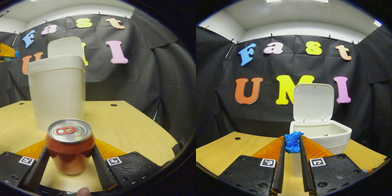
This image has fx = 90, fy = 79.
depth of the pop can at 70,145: 0.07 meters.
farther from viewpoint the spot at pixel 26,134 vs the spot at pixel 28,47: The spot at pixel 28,47.
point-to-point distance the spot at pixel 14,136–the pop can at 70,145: 0.31 meters.
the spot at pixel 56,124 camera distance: 0.10 meters.
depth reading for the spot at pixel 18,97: 0.75 meters.
